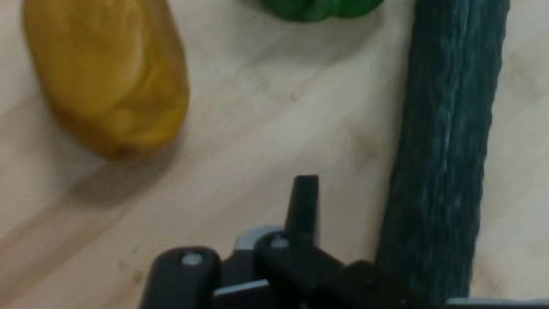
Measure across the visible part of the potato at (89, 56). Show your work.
Real size ≈ 6.0 cm
Endpoints: (38, 75), (175, 27)
Size in pixels = √((175 - 38)² + (75 - 27)²) = 145 px
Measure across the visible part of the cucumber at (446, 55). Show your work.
Real size ≈ 3.6 cm
Endpoints: (410, 50), (501, 63)
Size in pixels = √((501 - 410)² + (63 - 50)²) = 92 px
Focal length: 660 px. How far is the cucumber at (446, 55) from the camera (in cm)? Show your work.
Distance = focal length × real size / size in pixels = 660 × 3.6 / 92 = 25.8 cm
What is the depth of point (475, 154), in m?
0.249
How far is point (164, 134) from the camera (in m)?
0.261
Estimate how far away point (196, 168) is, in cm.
28.3
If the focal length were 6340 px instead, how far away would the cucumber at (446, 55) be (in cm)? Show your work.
Distance = focal length × real size / size in pixels = 6340 × 3.6 / 92 = 248.1 cm
